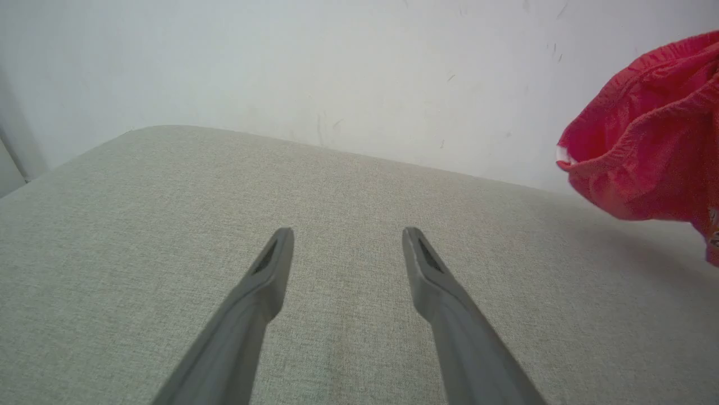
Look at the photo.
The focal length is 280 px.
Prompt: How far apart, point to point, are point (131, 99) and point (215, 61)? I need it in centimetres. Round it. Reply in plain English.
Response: The distance separating point (131, 99) and point (215, 61) is roughly 23 centimeters.

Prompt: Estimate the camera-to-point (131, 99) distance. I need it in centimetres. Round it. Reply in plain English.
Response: Measured from the camera, point (131, 99) is 59 centimeters away.

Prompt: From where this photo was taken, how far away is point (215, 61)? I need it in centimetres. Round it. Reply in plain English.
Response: The camera sees point (215, 61) at a depth of 53 centimeters.

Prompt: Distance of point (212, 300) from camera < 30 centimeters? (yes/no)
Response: yes

